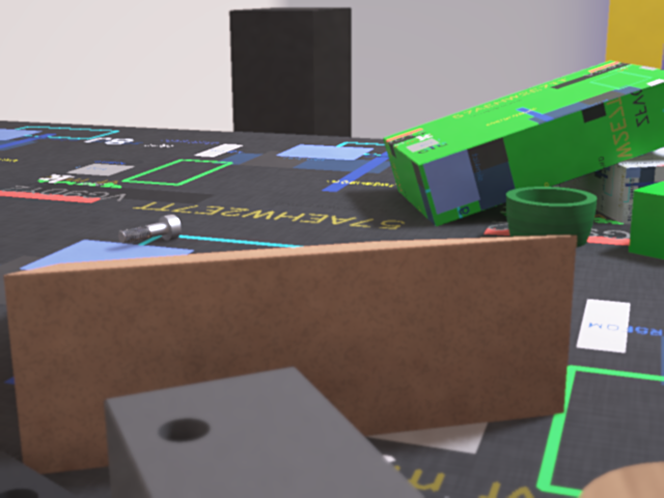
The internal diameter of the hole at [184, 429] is 1.0 cm.
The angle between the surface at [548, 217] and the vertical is 4°.
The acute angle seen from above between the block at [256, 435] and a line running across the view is 67°.
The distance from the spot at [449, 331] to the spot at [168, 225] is 21.8 cm.
